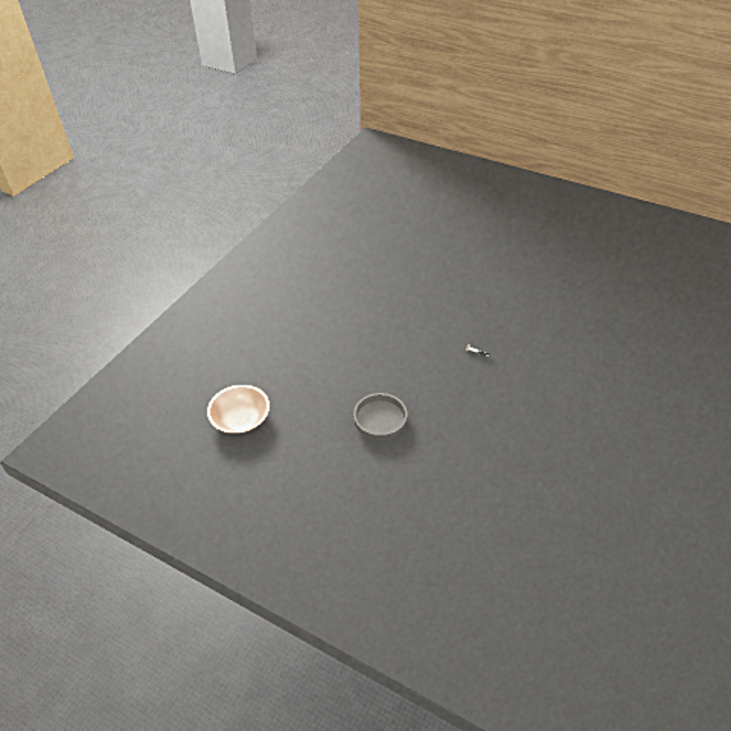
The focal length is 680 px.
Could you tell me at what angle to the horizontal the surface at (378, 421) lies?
approx. 0°

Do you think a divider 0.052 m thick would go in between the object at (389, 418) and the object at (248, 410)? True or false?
true

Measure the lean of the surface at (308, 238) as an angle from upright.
approx. 90°

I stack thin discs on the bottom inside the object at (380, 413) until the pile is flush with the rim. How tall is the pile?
approx. 0.011 m

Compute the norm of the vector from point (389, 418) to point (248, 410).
approx. 0.183 m

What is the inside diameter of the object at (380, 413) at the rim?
approx. 0.063 m

